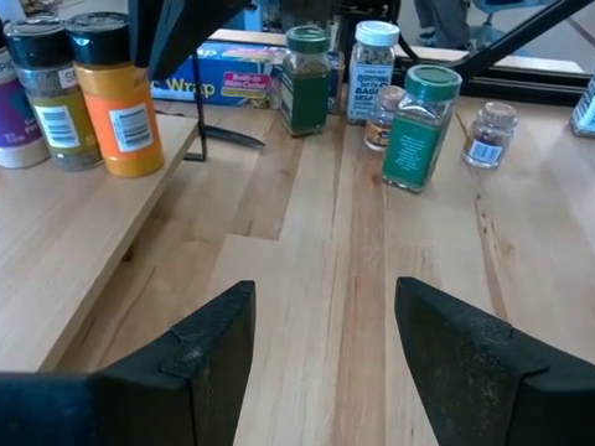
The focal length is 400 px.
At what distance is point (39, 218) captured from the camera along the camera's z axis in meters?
0.275

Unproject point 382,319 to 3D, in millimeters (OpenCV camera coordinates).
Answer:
(60, 68, 286)

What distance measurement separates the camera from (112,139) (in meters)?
0.288

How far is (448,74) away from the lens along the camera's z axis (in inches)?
13.41

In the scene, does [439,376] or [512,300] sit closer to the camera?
[439,376]

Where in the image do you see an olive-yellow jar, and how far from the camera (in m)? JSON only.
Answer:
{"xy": [53, 100], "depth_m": 0.276}

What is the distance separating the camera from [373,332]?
27.7 centimetres

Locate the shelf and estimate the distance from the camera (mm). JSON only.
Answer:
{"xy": [22, 259], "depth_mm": 248}

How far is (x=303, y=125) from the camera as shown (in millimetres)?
451

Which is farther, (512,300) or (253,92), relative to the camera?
(253,92)

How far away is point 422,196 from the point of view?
393 mm

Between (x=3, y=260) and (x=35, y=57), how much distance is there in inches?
5.28

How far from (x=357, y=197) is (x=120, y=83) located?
0.224 metres

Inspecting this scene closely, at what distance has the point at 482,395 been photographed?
2.64 inches

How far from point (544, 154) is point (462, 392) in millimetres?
476

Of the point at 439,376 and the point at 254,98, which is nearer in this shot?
the point at 439,376

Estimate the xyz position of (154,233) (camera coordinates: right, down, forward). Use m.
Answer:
(-0.121, 0.009, 0.335)

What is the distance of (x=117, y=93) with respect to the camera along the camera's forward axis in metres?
0.267

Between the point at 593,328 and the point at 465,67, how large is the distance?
38.3 cm

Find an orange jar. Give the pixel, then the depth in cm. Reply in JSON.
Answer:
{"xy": [118, 105], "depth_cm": 27.2}
